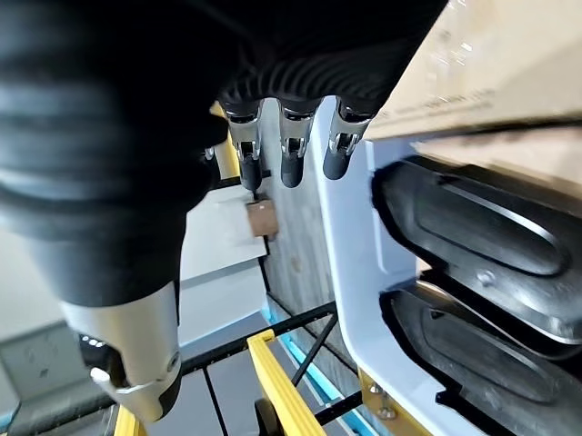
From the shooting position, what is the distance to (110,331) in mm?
68

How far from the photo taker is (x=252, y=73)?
65 mm

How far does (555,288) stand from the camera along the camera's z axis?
248 mm

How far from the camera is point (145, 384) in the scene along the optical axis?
0.079m

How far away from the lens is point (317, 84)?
7.6 cm

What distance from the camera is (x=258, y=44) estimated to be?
0.188ft

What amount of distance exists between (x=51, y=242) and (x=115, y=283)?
0.047 ft

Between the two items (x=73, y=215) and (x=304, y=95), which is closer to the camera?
(x=73, y=215)

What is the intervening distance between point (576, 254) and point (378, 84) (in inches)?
10.46

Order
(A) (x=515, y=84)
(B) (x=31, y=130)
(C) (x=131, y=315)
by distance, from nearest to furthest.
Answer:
(B) (x=31, y=130) → (C) (x=131, y=315) → (A) (x=515, y=84)

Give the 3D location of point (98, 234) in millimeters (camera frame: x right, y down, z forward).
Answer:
(-34, 1, 56)

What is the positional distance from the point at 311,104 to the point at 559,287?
0.927 ft

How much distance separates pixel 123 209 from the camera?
55mm

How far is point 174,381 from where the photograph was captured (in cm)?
8.9

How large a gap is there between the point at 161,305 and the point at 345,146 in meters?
0.120

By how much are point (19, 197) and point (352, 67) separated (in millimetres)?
77

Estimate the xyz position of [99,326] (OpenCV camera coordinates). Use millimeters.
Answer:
(-41, 22, 66)

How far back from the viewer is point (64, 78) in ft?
0.140

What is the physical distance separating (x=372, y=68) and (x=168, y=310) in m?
0.082

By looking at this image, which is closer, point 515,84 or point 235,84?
point 235,84

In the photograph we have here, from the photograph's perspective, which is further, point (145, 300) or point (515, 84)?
point (515, 84)

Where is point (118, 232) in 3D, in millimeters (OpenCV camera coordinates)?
(-31, 0, 57)

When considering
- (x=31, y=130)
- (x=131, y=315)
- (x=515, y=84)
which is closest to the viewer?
(x=31, y=130)
